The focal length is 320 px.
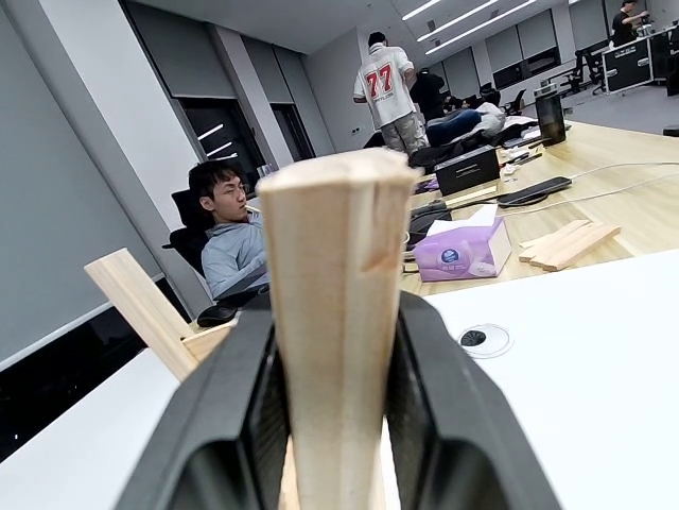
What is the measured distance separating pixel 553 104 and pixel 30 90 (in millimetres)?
2145

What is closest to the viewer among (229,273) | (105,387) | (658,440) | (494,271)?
(658,440)

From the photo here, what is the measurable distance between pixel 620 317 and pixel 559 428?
0.467 ft

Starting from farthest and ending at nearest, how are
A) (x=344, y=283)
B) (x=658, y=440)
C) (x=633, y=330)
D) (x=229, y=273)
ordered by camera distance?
(x=229, y=273) > (x=633, y=330) > (x=658, y=440) > (x=344, y=283)

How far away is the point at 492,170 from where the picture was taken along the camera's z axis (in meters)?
0.983

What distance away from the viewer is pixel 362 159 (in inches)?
2.39

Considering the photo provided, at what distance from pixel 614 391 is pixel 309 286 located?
0.291 meters

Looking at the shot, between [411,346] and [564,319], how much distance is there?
339 mm

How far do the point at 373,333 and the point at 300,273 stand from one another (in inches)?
0.76

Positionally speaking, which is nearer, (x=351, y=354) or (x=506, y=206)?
(x=351, y=354)

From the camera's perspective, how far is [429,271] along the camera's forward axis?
52.0cm

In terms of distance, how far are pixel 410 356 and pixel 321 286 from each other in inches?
0.89

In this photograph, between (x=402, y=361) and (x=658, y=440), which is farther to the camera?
(x=658, y=440)

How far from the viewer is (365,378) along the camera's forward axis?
0.070 meters

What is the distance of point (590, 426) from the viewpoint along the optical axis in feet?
0.739

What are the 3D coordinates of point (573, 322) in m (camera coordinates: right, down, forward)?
(0.230, 0.048, 0.318)

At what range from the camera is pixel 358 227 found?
0.057 meters

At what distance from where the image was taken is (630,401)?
229 millimetres

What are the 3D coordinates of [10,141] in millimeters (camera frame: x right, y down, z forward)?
(-1393, -557, 1333)

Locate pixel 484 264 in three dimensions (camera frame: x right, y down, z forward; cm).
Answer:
(20.9, -1.4, 46.4)

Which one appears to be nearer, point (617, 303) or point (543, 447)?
point (543, 447)

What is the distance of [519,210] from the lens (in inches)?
26.09

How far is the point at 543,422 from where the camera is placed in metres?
0.241
